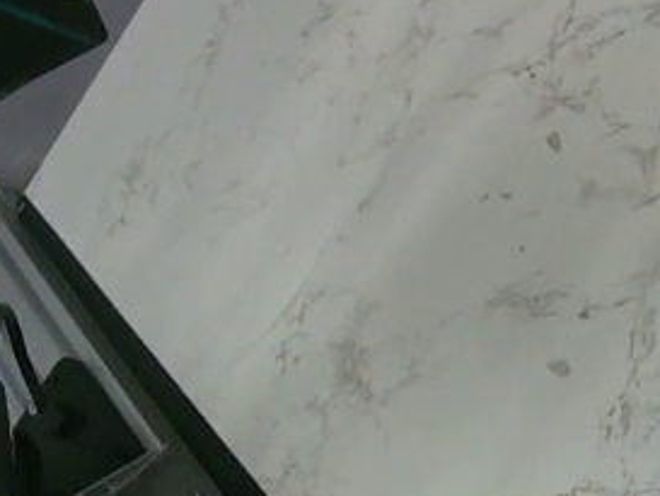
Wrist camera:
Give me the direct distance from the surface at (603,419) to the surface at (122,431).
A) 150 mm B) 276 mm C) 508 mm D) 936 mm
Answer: B
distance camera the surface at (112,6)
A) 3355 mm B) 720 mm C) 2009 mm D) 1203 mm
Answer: B
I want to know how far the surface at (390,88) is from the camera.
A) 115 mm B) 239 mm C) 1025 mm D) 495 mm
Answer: D
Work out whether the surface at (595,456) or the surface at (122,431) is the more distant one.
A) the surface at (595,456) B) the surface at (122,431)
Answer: B
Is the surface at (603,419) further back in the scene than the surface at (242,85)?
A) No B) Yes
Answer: A
